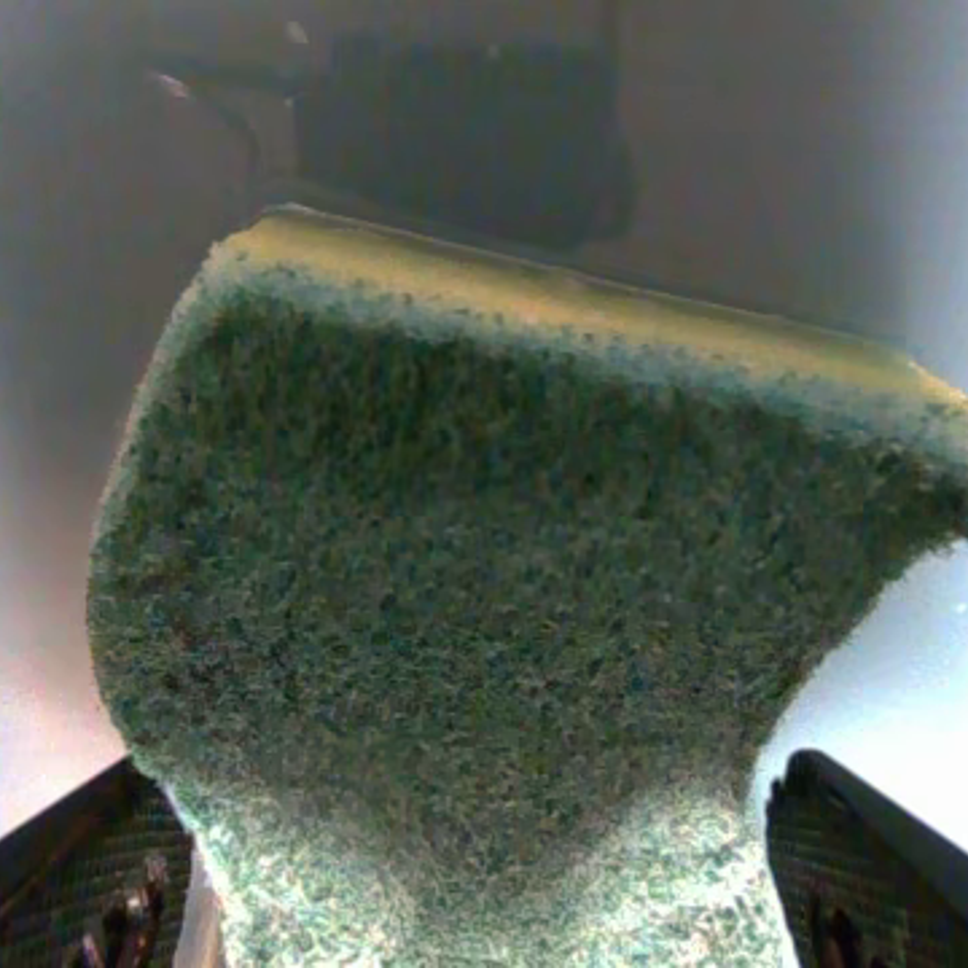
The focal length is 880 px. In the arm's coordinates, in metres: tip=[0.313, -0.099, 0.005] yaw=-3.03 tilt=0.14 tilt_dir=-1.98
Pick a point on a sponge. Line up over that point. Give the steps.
Sponge: at (531, 622)
Spot straight below the gripper: (474, 795)
Offset right in the image: about 0.003 m
Offset up in the image: about 0.028 m
Image right, in the arm's axes = (cos(yaw), sin(yaw)) = (cos(-3.03), sin(-3.03)) = (-0.994, -0.111)
Image up, in the arm's axes = (-sin(yaw), cos(yaw)) = (0.111, -0.994)
Move = offset right * image right + offset up * image up = 0.003 * (-0.994, -0.111) + 0.028 * (0.111, -0.994) = (0.000, -0.028) m
Goal = tip + move = (0.313, -0.099) + (0.000, -0.028) = (0.313, -0.127) m
Length of the move = sqrt(0.000^2 + (-0.028)^2) = 0.028 m
Lined up before the move (within 0.02 m)? 0.028 >= 0.02, so no
